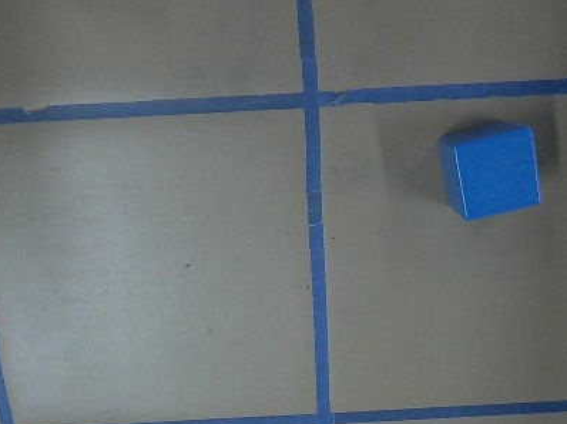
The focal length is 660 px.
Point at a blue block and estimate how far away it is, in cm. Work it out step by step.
Position in the image: (490, 160)
Opposite edges: (444, 179), (535, 161)
Apparent size = √((535 − 444)² + (179 − 161)²) = 93 px
Physical size ≈ 5.8 cm
Distance = focal length × physical size ÷ apparent size = 660 × 5.8 ÷ 93 = 41.2 cm
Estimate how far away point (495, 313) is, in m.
0.49
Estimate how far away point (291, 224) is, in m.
0.47
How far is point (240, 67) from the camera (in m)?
0.43
